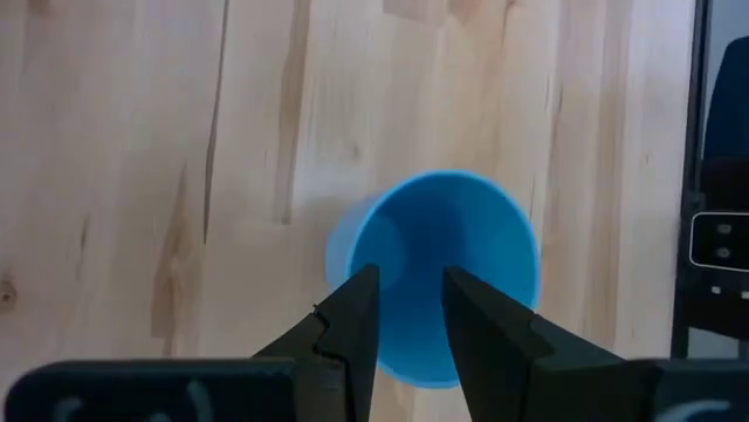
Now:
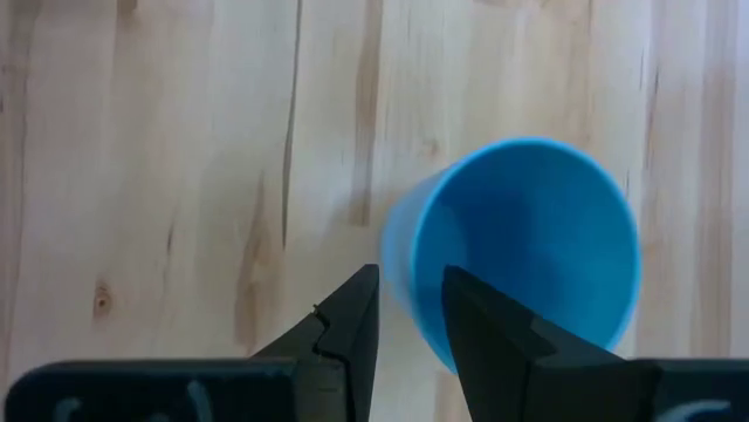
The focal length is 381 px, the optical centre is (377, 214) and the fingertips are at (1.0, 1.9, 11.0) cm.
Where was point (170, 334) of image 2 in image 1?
[82, 329]
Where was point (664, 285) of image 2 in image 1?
[562, 282]
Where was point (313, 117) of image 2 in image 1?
[237, 117]
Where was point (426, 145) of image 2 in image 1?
[347, 149]
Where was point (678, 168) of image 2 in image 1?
[577, 177]
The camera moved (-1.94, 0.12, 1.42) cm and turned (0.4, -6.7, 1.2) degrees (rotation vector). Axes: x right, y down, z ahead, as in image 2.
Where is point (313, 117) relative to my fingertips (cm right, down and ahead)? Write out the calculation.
Same point in image 1: (237, 117)
Lens distortion: small
Without the rotation = (237, 117) rotated by (-0.4, 6.7, -1.2) degrees = (284, 126)
Disparity in x = 284 - 313 = -29 px
Pixels from centre = 284 - 377 = -93 px
Depth = (focal length * move right - pixels from centre * move ahead) / disparity = (381 * (-1.94) - (-93) * 1.42) / (-29) = (-739.14 - (-132.06)) / (-29) = -607.08 / (-29) = 20.9 cm
Right of the camera = (x - centre x) * depth / focal length = (313 - 377) * 20.9 / 381 = -3.5 cm
Down from the camera = (y - centre y) * depth / focal length = (117 - 214) * 20.9 / 381 = -5.3 cm
From the fingertips = (right, down, depth) - fingertips = (-3.5, -5.3, 20.9) - (1.0, 1.9, 11.0) = (-4.5, -7.2, 9.9) cm
If I closed now, would that point be between the fingertips? no
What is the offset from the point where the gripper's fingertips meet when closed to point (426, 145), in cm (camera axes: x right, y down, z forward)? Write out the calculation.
Same point in image 1: (347, 149)
Lens distortion: small
Without the rotation = (347, 149) rotated by (-0.4, 6.7, -1.2) degrees = (390, 152)
Disparity in x = 390 - 426 = -36 px
Pixels from centre = 390 - 377 = 13 px
Depth = (focal length * move right - pixels from centre * move ahead) / disparity = (381 * (-1.94) - 13 * 1.42) / (-36) = (-739.14 - 18.46) / (-36) = -757.6 / (-36) = 21.0 cm
Right of the camera = (x - centre x) * depth / focal length = (426 - 377) * 21.0 / 381 = 2.7 cm
Down from the camera = (y - centre y) * depth / focal length = (145 - 214) * 21.0 / 381 = -3.8 cm
From the fingertips = (right, down, depth) - fingertips = (2.7, -3.8, 21.0) - (1.0, 1.9, 11.0) = (1.7, -5.7, 10.0) cm
If I closed now, would that point be between the fingertips? no
